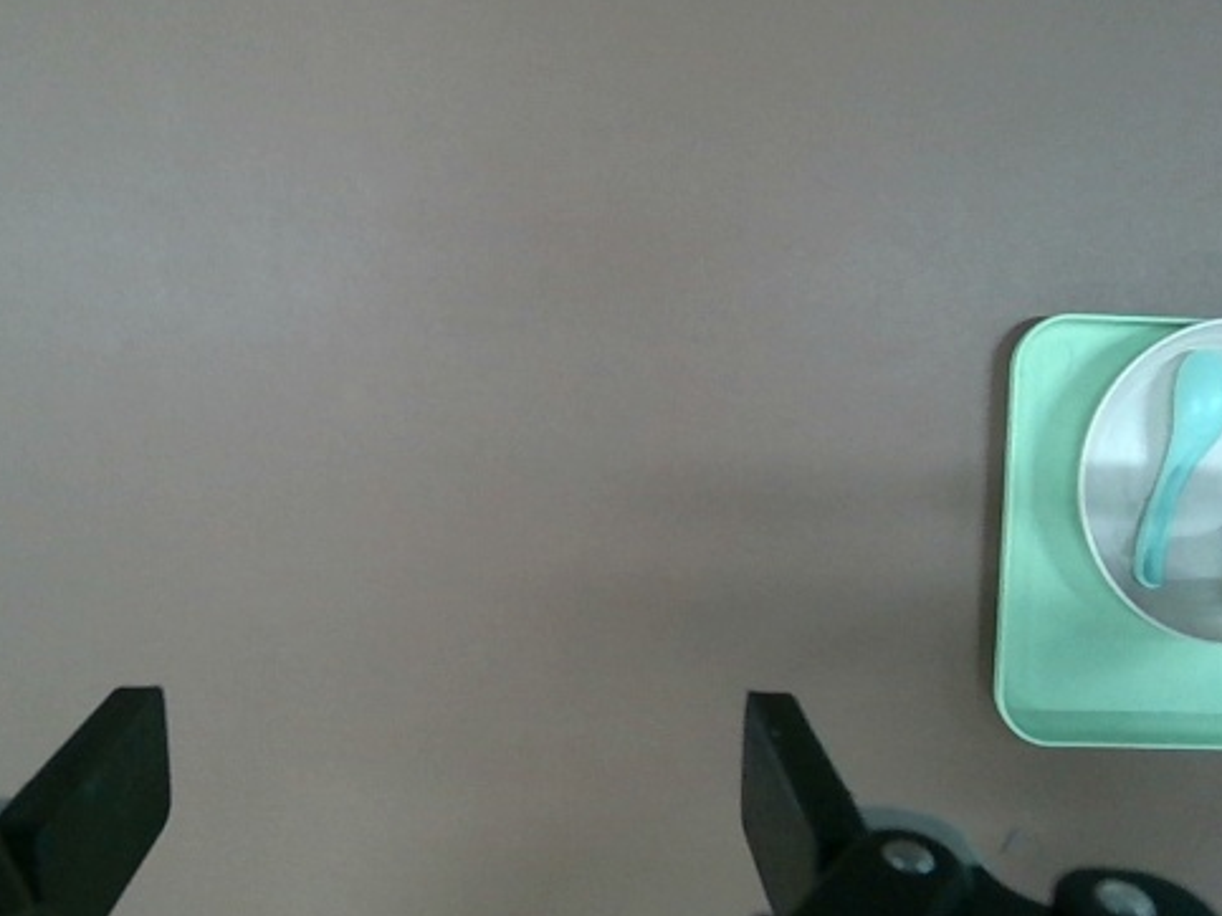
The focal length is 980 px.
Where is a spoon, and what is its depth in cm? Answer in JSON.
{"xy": [1203, 393], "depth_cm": 58.4}
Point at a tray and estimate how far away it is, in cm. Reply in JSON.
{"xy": [1091, 676], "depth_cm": 60.4}
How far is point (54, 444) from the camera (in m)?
0.583
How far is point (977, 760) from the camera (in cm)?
60.6
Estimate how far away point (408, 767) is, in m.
0.595
